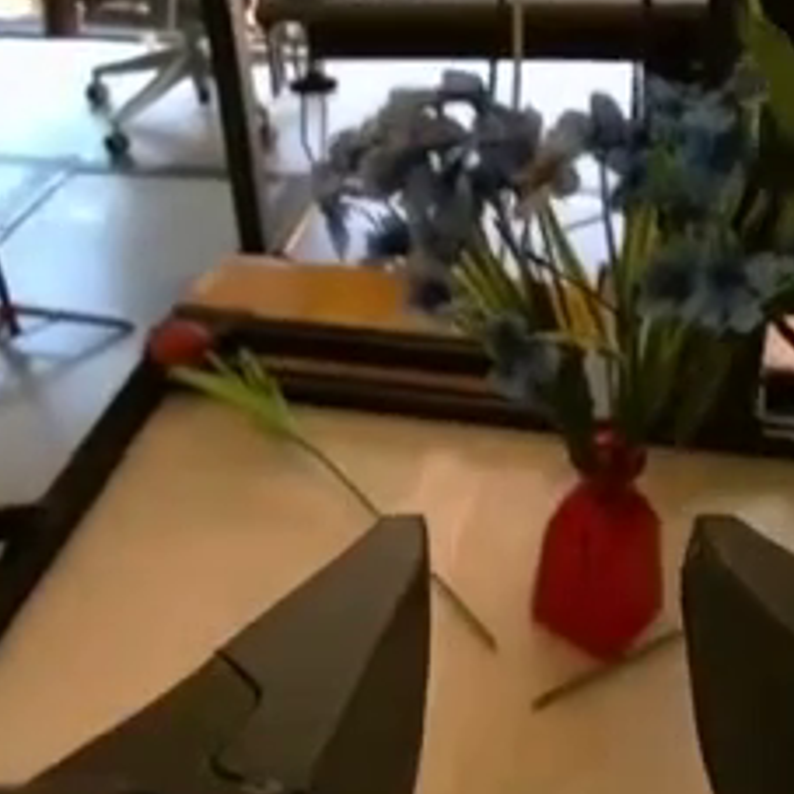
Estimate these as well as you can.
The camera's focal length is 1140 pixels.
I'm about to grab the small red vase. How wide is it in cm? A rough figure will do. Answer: 6 cm
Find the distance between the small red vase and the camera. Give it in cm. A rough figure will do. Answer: 57 cm
